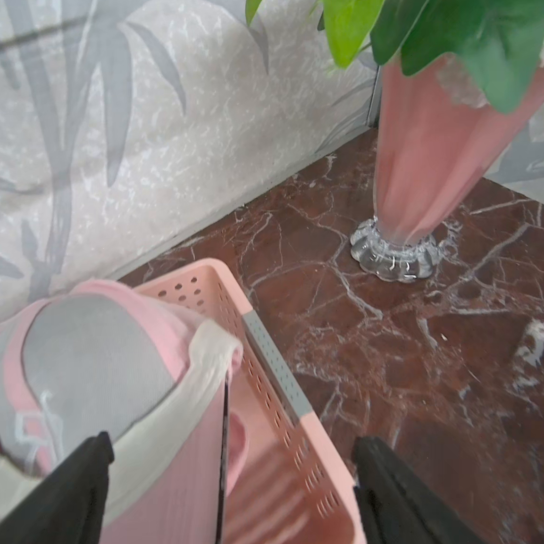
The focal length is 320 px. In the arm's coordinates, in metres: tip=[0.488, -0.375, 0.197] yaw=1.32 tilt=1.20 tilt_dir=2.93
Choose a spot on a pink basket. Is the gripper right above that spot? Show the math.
Pink basket: pixel (290, 503)
Spot straight below the gripper: (256, 521)
Error right in the image ≈ 0.024 m
Error up in the image ≈ 0.010 m
Image right, in the arm's axes = (cos(yaw), sin(yaw)) = (cos(1.32), sin(1.32)) = (0.248, 0.969)
Image up, in the arm's axes = (-sin(yaw), cos(yaw)) = (-0.969, 0.248)
Move = error right · image right + error up · image up = 0.024 · (0.248, 0.969) + 0.010 · (-0.969, 0.248) = (-0.004, 0.026) m
New position = tip + move = (0.488, -0.375) + (-0.004, 0.026) = (0.484, -0.349) m
Length of the move = √((-0.004)² + 0.026²) = 0.026 m
Lined up (within 0.02 m)? 0.026 ≥ 0.02, so no
